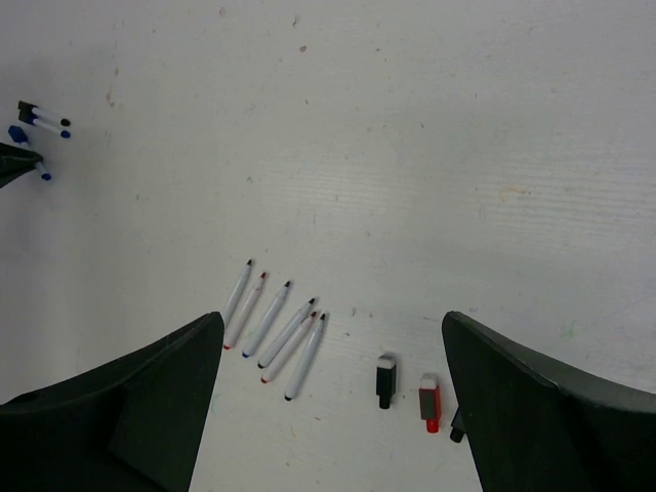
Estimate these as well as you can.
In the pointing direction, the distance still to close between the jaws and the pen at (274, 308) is 11.3 centimetres.
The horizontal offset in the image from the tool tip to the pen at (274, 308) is 5.5 centimetres left.
